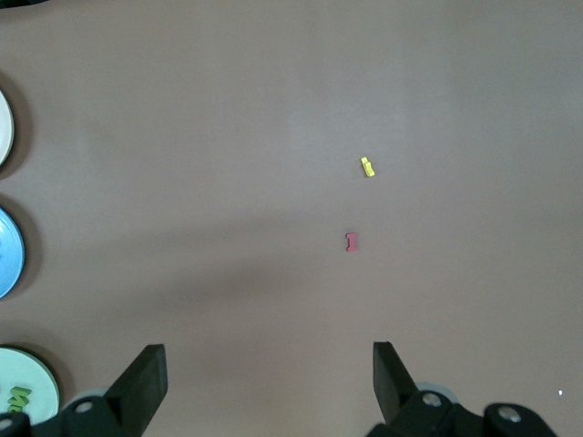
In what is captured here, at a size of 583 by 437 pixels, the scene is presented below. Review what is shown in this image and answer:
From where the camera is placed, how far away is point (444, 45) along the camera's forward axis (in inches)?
22.56

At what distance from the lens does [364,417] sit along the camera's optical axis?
0.654m

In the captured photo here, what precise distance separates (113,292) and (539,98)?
2.638ft

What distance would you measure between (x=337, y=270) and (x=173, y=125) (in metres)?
0.373

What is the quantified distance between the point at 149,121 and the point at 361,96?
0.354 m

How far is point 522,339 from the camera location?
2.089 feet

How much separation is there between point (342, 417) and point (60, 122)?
720 mm

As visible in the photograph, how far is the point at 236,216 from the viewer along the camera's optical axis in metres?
0.606

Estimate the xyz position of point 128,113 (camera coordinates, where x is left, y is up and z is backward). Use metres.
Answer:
(0.274, 0.178, -0.583)

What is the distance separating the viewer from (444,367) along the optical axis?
2.108ft

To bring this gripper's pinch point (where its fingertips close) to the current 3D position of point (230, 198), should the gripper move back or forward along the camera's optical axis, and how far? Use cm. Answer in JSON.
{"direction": "forward", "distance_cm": 43.8}

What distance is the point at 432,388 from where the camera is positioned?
646mm

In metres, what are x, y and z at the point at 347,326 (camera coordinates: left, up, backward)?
(-0.097, -0.191, -0.631)

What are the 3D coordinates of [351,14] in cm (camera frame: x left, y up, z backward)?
(-9.3, 33.3, -56.6)

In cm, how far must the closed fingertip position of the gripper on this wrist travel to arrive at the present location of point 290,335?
49.2

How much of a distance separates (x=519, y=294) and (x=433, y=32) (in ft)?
1.569

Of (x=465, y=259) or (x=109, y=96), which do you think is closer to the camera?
(x=109, y=96)

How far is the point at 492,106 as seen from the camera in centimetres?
58.6

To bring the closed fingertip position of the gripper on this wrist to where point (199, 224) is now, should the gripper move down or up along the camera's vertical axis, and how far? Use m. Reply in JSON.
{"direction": "up", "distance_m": 0.052}

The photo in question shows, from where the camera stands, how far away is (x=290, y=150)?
0.593 metres

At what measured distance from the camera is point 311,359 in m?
0.639

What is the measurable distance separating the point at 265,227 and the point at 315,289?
0.142m

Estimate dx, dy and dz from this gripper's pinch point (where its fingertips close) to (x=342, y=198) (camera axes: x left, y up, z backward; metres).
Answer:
(-0.095, 0.097, -0.440)
